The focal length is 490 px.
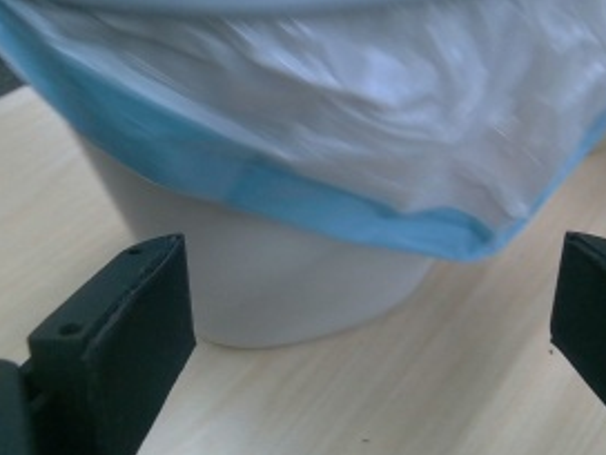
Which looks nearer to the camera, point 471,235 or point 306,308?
point 471,235

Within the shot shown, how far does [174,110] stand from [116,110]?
1.5 cm

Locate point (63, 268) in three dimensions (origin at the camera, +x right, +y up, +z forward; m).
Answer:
(-0.166, -0.029, 0.342)

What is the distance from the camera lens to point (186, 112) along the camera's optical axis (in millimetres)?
124

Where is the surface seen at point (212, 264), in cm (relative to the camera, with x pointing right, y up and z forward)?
(-4.1, -1.7, 22.2)

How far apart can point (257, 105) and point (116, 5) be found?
0.124 feet

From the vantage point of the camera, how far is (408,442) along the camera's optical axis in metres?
0.283

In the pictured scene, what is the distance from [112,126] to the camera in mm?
128

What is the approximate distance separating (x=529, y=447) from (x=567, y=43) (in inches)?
9.62

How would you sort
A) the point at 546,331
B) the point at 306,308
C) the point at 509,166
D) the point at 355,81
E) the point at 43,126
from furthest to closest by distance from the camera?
the point at 43,126, the point at 546,331, the point at 306,308, the point at 509,166, the point at 355,81

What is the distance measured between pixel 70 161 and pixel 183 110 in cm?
31.5

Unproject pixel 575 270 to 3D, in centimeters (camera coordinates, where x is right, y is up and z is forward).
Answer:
(5.2, -0.8, 8.9)

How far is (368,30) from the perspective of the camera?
115mm

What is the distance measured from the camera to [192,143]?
0.134 metres

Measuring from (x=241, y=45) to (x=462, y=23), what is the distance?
0.056m

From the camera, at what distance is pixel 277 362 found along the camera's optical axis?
30.8 cm

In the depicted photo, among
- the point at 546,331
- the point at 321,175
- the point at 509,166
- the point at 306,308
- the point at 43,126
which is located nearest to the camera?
the point at 321,175

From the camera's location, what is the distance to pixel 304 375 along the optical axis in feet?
0.997

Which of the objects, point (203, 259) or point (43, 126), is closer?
point (203, 259)

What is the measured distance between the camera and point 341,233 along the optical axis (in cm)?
17.6

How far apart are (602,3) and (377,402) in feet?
0.788

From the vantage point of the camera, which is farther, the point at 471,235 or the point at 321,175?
the point at 471,235

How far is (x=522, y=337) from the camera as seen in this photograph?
32.0 cm
